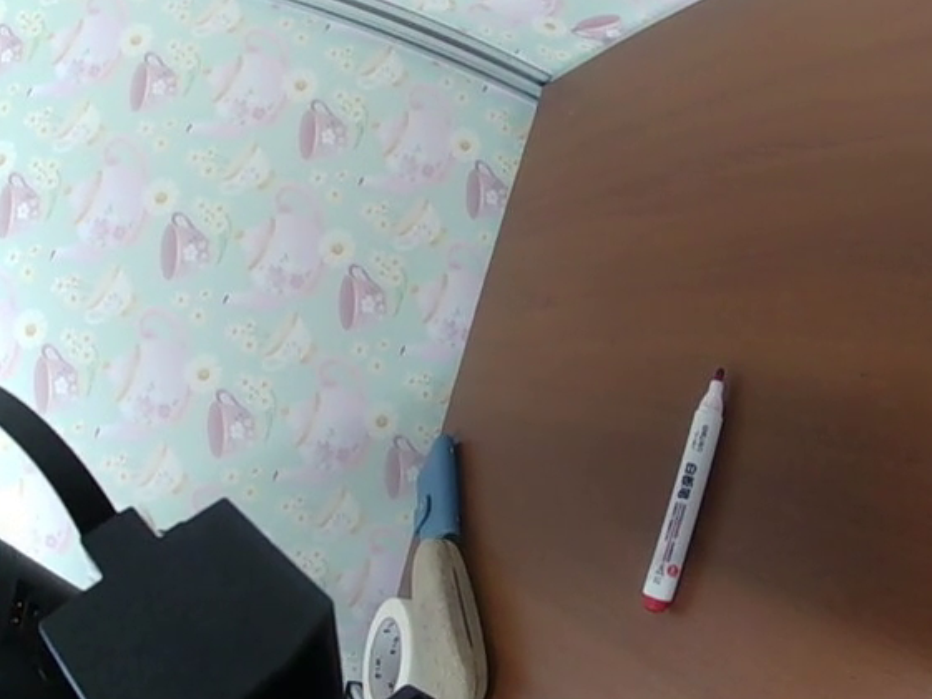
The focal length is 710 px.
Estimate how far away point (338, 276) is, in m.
0.694
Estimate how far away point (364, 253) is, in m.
0.701
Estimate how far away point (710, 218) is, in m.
0.403
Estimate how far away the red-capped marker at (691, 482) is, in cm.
37.1
